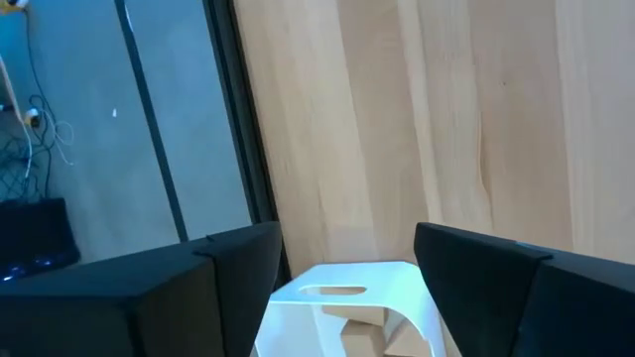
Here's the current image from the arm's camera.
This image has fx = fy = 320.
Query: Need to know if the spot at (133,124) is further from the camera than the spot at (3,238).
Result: no
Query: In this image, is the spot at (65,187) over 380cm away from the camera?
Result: no
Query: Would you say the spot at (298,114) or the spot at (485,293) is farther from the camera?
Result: I'd go with the spot at (298,114).
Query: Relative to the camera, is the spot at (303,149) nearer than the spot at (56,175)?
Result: yes
